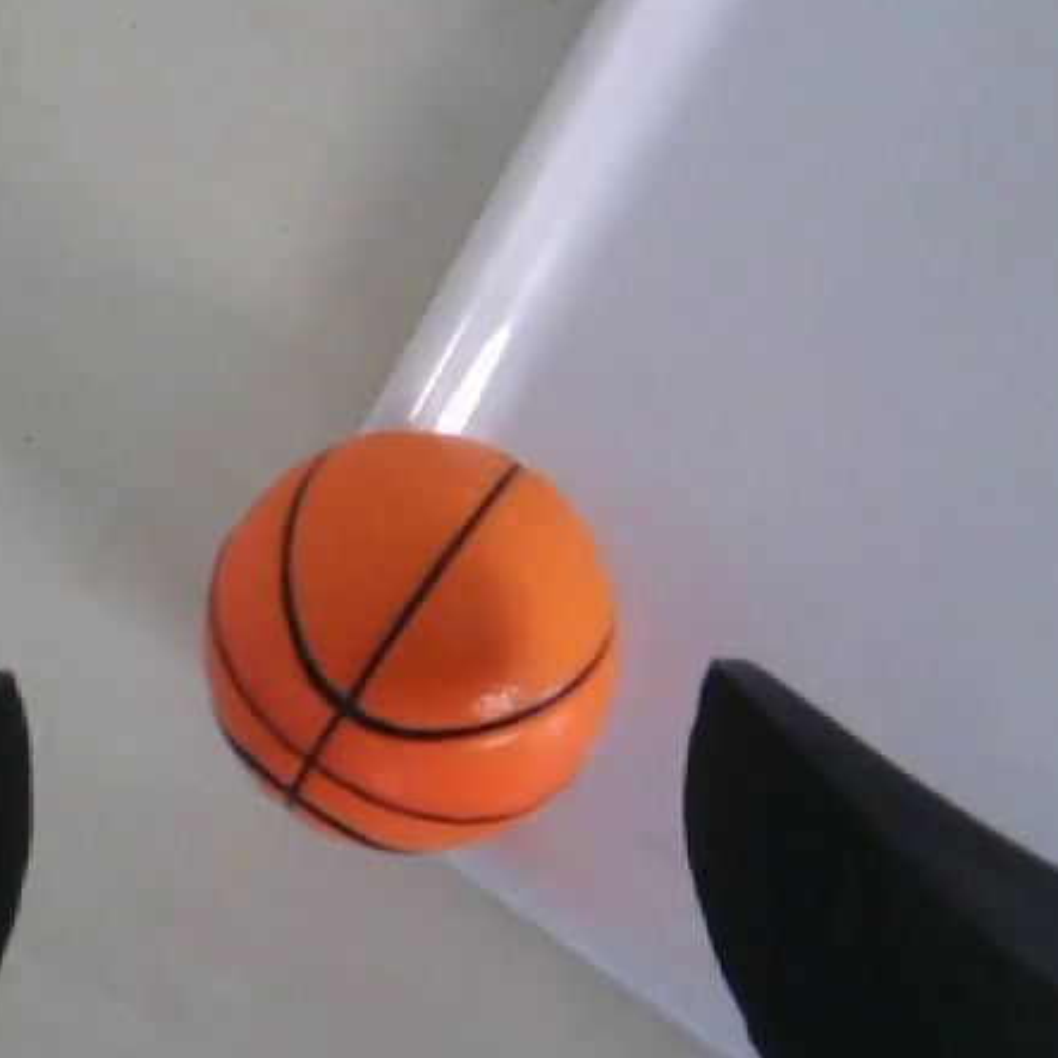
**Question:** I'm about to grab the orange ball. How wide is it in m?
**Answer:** 0.054 meters

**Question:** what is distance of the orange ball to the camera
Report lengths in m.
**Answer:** 0.142 meters

